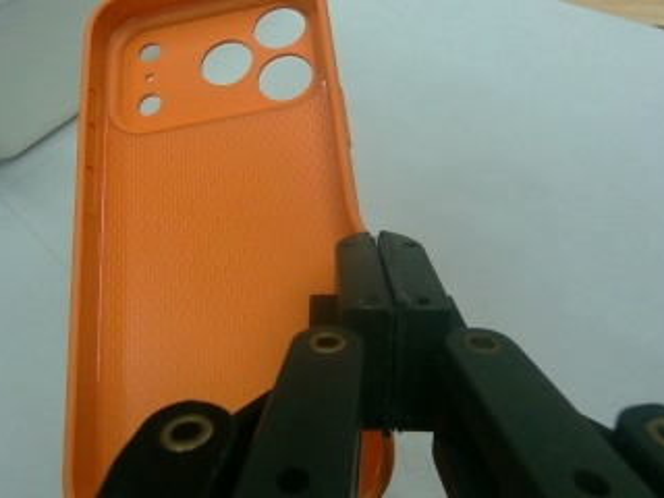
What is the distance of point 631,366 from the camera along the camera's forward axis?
0.676 ft

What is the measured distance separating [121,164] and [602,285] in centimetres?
23.1

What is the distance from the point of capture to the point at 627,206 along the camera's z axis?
250mm

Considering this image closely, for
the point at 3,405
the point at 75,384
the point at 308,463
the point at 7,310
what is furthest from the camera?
the point at 7,310

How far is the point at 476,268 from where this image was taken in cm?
24.2

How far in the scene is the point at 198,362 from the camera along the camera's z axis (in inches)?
5.25

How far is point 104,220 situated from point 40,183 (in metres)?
0.202

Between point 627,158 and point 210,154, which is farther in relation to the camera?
point 627,158

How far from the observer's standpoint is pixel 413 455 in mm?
198

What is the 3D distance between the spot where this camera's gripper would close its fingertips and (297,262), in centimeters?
3.7

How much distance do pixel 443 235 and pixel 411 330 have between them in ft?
0.609

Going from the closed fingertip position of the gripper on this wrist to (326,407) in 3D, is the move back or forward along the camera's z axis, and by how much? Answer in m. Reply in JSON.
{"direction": "back", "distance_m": 0.055}

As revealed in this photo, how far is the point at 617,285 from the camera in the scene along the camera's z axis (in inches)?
8.94

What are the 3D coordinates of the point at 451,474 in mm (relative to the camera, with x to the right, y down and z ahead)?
(19, 36, 71)

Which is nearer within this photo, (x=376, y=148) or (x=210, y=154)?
(x=210, y=154)

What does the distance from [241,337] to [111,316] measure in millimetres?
47

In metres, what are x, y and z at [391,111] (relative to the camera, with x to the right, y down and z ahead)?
(0.041, -0.096, 0.315)

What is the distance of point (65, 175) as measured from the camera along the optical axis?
32.1 centimetres

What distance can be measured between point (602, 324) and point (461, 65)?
209 mm

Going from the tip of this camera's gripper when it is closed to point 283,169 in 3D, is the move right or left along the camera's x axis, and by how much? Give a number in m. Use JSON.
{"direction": "left", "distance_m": 0.027}

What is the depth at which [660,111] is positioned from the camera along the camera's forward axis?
28.4 centimetres

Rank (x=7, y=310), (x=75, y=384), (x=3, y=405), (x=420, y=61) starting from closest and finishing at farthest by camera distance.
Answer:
(x=75, y=384) < (x=3, y=405) < (x=7, y=310) < (x=420, y=61)

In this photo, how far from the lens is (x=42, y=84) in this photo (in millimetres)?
315

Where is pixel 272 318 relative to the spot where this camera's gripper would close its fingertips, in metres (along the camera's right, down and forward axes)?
(-0.027, 0.014, 0.023)

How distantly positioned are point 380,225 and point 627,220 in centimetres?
13.5

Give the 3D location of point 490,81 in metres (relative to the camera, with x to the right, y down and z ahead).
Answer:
(0.112, -0.118, 0.317)

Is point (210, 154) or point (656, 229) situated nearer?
point (210, 154)
